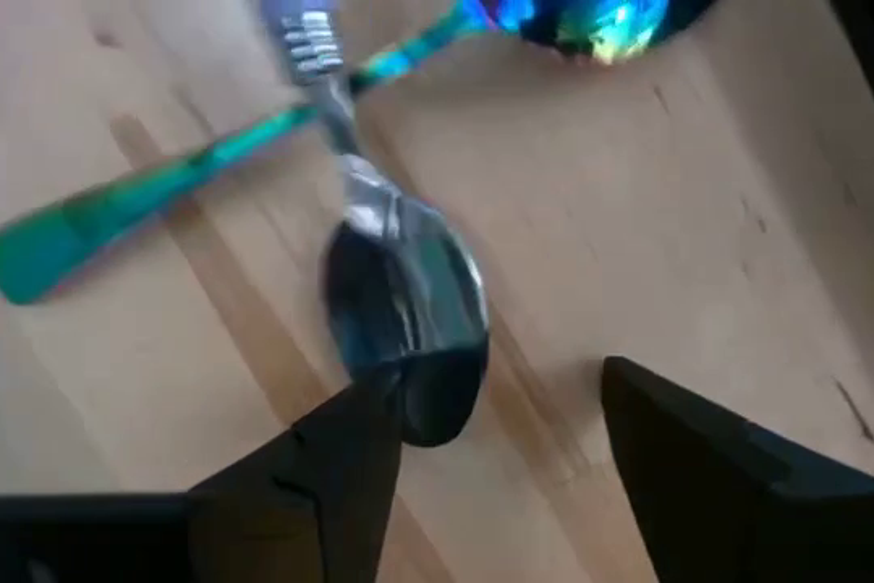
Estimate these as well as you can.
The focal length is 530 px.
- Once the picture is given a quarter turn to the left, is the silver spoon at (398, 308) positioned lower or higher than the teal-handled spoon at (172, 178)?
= higher
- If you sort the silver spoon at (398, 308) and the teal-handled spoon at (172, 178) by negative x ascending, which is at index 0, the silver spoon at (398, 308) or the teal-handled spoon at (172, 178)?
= the silver spoon
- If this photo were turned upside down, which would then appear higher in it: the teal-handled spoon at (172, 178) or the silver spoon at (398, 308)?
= the silver spoon
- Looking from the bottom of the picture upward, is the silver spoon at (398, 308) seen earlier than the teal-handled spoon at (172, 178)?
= yes
